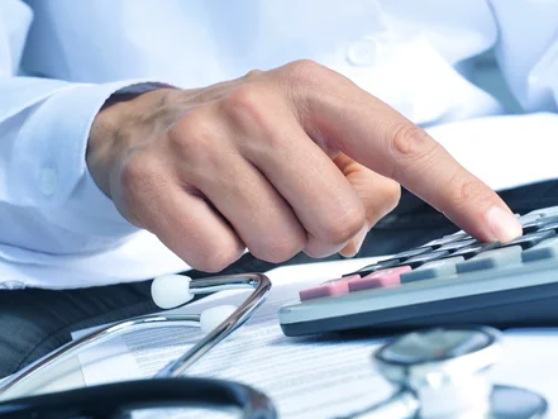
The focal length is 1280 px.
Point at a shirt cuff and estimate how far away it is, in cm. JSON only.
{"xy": [68, 160], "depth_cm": 52.5}
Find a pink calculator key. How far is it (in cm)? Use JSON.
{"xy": [380, 279], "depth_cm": 36.4}
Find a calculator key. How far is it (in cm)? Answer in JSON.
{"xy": [492, 260], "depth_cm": 34.3}
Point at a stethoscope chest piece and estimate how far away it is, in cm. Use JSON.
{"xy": [452, 400], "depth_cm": 26.1}
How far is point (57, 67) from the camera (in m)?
0.70
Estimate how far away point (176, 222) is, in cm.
44.5
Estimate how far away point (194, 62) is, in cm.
66.5
